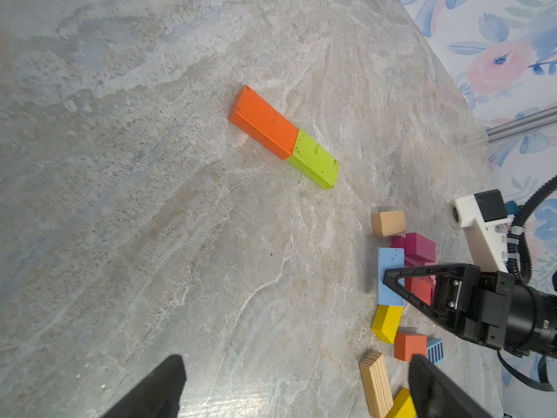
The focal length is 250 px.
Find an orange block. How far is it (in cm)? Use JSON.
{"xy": [254, 115], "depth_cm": 21.0}
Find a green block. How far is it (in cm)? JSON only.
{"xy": [311, 159], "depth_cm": 24.7}
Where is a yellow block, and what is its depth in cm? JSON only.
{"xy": [385, 324], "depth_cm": 29.8}
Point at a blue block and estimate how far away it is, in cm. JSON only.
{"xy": [390, 259], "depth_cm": 30.4}
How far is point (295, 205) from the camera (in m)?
0.247
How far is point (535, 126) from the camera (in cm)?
71.2
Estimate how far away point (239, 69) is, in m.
0.223
